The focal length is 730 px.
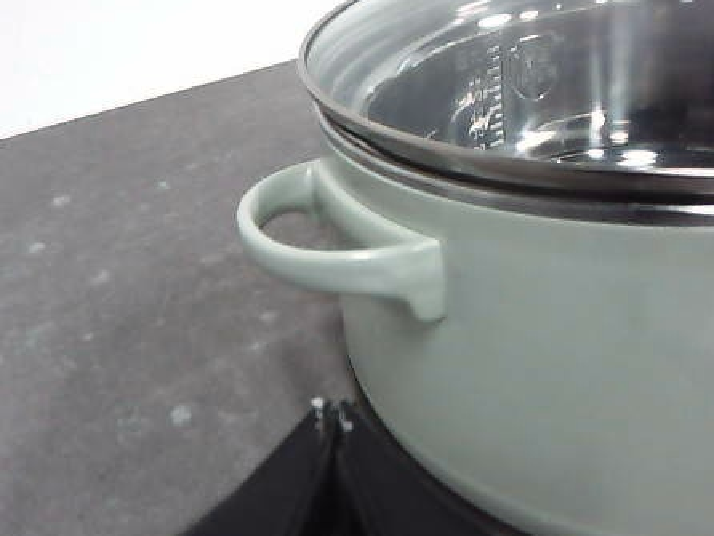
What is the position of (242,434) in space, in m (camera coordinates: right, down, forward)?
(-0.050, 0.073, 0.316)

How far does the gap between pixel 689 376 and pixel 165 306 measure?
0.299 metres

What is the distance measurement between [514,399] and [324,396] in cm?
13.6

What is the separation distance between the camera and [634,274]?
0.169m

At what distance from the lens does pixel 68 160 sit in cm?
62.5

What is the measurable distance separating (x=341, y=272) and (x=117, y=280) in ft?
0.926

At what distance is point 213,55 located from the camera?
0.756m

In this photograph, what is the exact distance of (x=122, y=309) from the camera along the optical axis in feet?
1.357

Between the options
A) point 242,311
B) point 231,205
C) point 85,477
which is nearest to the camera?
point 85,477

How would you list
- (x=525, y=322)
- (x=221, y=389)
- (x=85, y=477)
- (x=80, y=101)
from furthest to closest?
(x=80, y=101)
(x=221, y=389)
(x=85, y=477)
(x=525, y=322)

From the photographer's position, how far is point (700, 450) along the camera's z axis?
189mm

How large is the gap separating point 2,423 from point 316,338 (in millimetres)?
157

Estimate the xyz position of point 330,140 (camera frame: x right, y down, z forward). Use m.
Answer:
(-0.008, -0.041, 0.233)

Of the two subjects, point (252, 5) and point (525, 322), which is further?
point (252, 5)

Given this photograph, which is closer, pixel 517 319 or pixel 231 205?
pixel 517 319

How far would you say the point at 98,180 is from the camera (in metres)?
0.580

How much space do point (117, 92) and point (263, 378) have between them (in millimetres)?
502

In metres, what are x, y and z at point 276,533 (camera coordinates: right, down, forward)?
(-0.010, 0.031, 0.085)

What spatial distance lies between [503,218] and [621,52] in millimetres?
202

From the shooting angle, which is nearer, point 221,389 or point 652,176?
point 652,176

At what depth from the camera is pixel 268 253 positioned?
0.676ft

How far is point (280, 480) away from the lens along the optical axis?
9.8 cm

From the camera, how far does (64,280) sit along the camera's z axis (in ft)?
1.487
